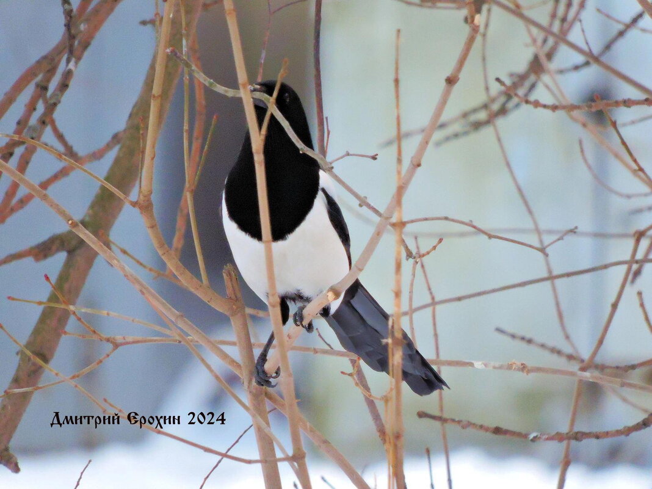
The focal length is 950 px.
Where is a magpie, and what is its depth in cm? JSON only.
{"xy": [305, 245], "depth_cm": 83.2}
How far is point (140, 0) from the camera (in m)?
1.222
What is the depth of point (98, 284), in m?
1.246
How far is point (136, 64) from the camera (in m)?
1.220
